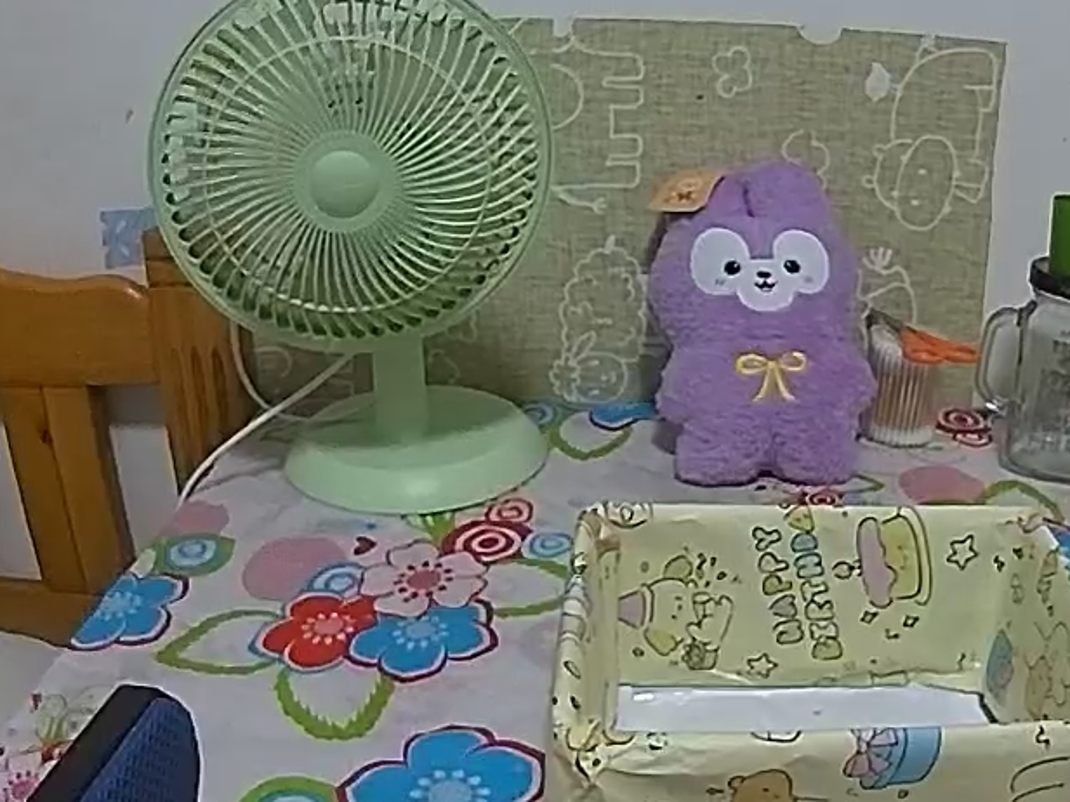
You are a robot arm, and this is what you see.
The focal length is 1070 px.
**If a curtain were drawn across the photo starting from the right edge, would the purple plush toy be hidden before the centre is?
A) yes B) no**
A)

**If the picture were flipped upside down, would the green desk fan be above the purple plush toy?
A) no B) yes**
A)

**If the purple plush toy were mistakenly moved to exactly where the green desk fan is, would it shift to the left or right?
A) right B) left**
B)

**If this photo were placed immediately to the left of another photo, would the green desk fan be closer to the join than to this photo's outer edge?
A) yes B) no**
B)

